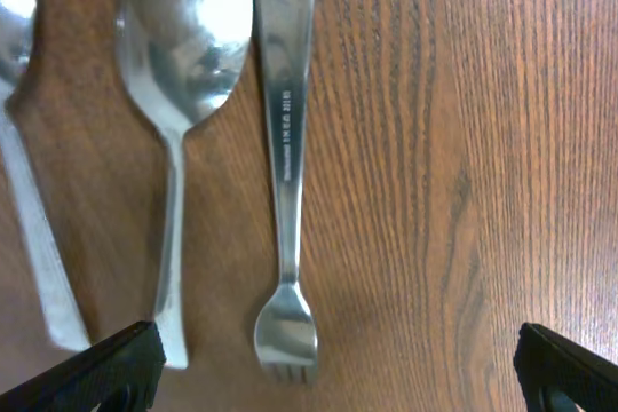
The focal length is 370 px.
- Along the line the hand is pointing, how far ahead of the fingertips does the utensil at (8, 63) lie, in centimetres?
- 6 centimetres
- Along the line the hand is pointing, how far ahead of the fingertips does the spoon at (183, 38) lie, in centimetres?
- 5 centimetres
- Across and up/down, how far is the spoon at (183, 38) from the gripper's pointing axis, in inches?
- 2 inches left; 3 inches up
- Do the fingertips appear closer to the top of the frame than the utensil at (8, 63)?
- no
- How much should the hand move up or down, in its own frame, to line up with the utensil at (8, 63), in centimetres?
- 6 centimetres up
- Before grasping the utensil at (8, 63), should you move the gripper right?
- no
